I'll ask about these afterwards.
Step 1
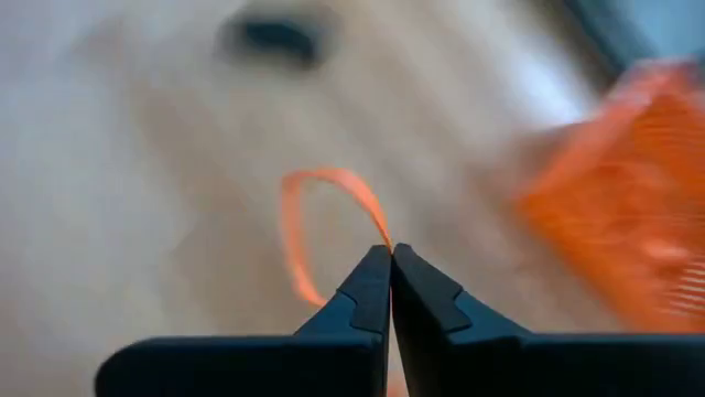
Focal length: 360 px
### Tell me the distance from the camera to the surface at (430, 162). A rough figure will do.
Approximately 217 millimeters

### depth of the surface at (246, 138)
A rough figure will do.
Approximately 195 millimeters

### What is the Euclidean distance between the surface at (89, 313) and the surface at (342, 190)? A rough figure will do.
Approximately 137 millimeters

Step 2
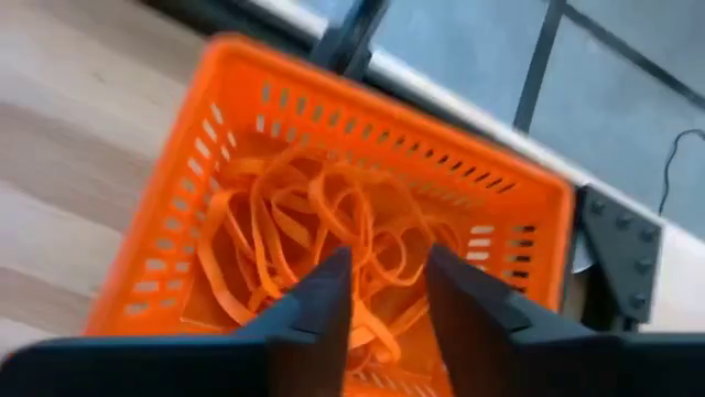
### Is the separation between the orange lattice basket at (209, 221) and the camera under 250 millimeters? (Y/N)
Y

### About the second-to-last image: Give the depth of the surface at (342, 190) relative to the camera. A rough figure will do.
Approximately 203 millimeters

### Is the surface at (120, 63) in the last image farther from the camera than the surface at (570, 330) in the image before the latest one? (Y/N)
N

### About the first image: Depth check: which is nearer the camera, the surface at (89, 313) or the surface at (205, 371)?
The surface at (205, 371)

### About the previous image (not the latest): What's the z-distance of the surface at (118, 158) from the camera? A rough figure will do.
Approximately 180 millimeters

